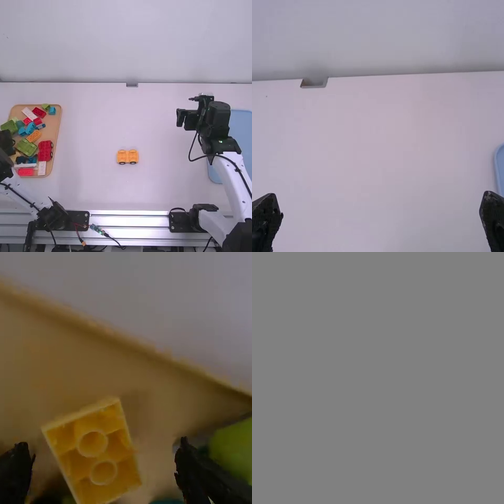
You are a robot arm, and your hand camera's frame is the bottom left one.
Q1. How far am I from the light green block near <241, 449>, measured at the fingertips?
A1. 66 millimeters

